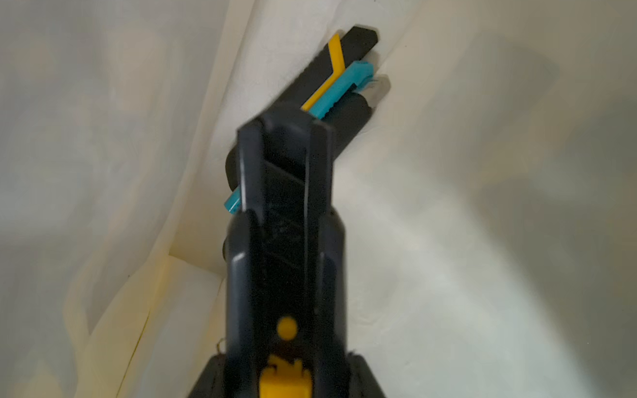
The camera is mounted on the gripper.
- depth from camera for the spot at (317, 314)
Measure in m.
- about 0.08 m
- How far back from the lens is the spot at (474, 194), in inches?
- about 8 in
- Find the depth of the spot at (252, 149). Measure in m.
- about 0.08 m
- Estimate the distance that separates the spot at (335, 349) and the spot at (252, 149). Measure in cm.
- about 5 cm
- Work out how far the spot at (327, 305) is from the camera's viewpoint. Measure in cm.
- about 8 cm
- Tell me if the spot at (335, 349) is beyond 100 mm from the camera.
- no
